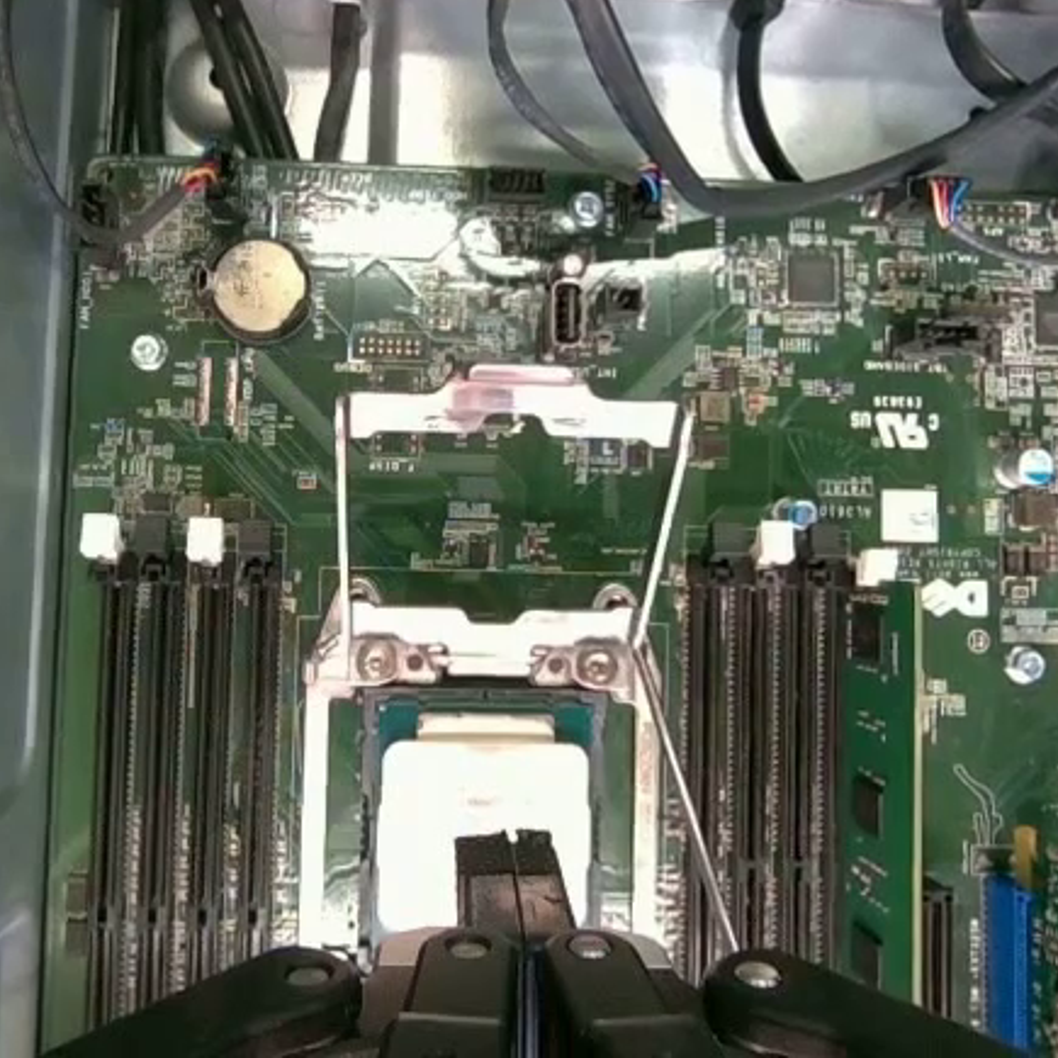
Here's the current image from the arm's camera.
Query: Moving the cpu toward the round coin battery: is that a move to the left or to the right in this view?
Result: left
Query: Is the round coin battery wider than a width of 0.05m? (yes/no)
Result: no
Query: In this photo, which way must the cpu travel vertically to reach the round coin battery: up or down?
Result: up
